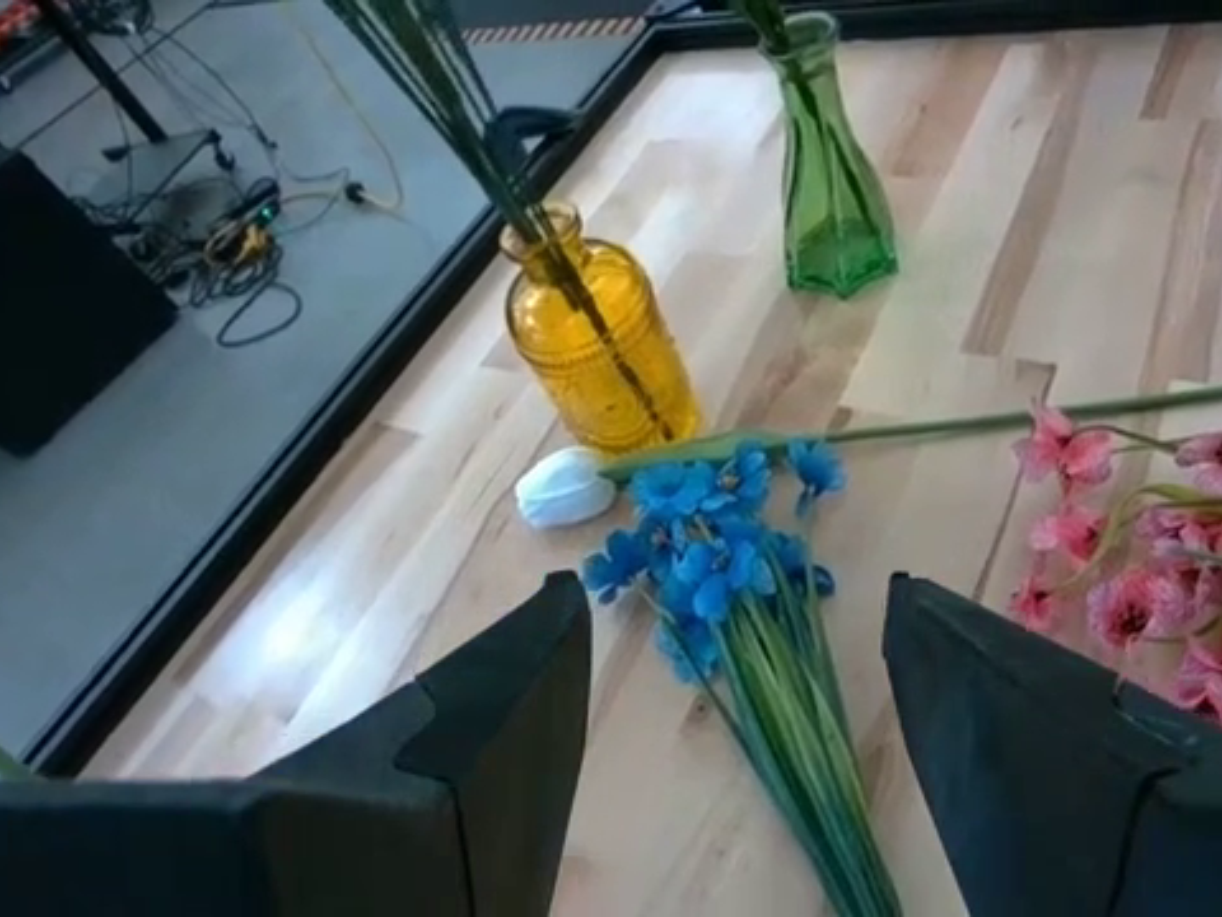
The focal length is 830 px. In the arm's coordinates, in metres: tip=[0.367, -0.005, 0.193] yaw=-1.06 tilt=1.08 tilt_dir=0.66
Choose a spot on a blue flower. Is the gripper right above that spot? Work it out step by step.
Blue flower: at (673, 485)
Where the gripper would land: below the image
Error right in the image ≈ -0.050 m
Error up in the image ≈ 0.155 m
Image right, in the arm's axes = (cos(yaw), sin(yaw)) = (cos(-1.06), sin(-1.06)) = (0.489, -0.872)
Image up, in the arm's axes = (-sin(yaw), cos(yaw)) = (0.872, 0.489)
Move = error right × image right + error up × image up = -0.050 × (0.489, -0.872) + 0.155 × (0.872, 0.489) = (0.111, 0.119) m
Target = tip + move = (0.367, -0.005) + (0.111, 0.119) = (0.478, 0.114) m
Length of the move = √(0.111² + 0.119²) = 0.163 m
Lined up (within 0.02 m)? 0.163 ≥ 0.02, so no
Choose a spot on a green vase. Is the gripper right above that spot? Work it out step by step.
Green vase: at (838, 215)
Where the gripper would land: below the image
Error right in the image ≈ 0.036 m
Error up in the image ≈ 0.304 m
Image right, in the arm's axes = (cos(yaw), sin(yaw)) = (cos(-1.06), sin(-1.06)) = (0.489, -0.872)
Image up, in the arm's axes = (-sin(yaw), cos(yaw)) = (0.872, 0.489)
Move = error right × image right + error up × image up = 0.036 × (0.489, -0.872) + 0.304 × (0.872, 0.489) = (0.283, 0.117) m
Target = tip + move = (0.367, -0.005) + (0.283, 0.117) = (0.650, 0.112) m
Length of the move = √(0.283² + 0.117²) = 0.306 m
Lined up (within 0.02 m)? 0.306 ≥ 0.02, so no
